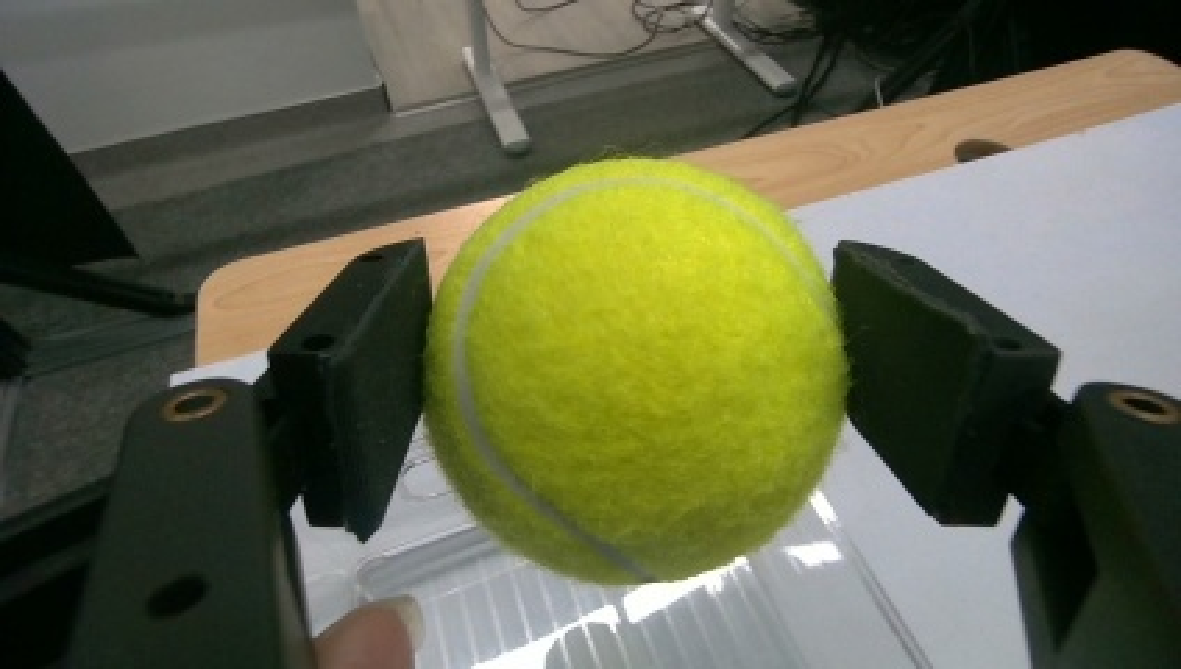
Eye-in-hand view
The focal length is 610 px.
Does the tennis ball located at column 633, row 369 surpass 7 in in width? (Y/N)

N

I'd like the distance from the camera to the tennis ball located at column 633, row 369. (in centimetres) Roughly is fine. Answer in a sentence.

The z-distance from the camera to the tennis ball located at column 633, row 369 is 8 cm.

